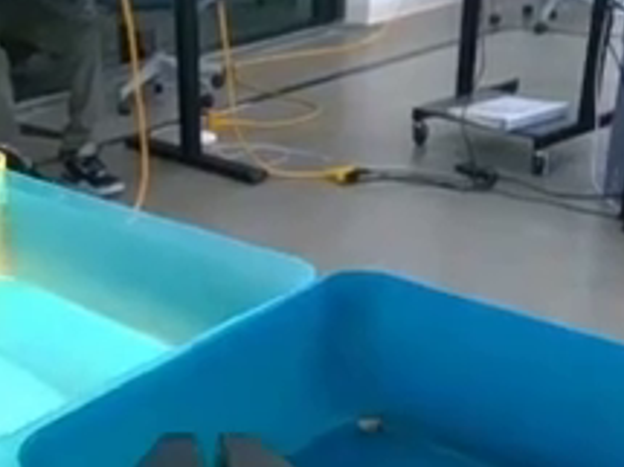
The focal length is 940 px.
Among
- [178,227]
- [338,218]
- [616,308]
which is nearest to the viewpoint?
[178,227]

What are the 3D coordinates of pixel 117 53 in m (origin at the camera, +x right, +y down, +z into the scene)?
(-0.716, -0.660, 3.448)

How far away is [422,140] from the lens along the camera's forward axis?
372.5 centimetres

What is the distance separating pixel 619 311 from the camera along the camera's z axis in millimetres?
2423

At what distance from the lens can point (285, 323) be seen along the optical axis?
38.7 cm

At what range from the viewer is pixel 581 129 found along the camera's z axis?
11.619 ft

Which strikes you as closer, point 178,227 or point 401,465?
point 401,465

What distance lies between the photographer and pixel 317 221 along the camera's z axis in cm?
295.1

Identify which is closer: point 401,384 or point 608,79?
point 401,384

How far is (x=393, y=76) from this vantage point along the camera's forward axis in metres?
4.76

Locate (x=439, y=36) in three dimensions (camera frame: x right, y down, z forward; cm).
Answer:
(65.8, -107.0, 552.1)

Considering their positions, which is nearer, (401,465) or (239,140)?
(401,465)

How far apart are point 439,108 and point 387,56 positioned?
65.69 inches

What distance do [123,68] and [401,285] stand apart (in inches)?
128.54

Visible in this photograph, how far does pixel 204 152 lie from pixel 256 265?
301.4cm

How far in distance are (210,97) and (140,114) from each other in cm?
61.8

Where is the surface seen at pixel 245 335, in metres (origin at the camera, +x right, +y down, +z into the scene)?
(-0.026, 0.039, 0.366)

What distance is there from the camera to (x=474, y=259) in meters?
2.71

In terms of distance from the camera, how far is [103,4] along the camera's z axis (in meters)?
3.21

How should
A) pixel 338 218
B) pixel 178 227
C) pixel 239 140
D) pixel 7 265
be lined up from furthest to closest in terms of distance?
1. pixel 239 140
2. pixel 338 218
3. pixel 7 265
4. pixel 178 227

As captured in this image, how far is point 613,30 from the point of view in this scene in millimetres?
3771

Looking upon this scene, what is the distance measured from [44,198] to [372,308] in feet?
0.72

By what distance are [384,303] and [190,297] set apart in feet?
0.36
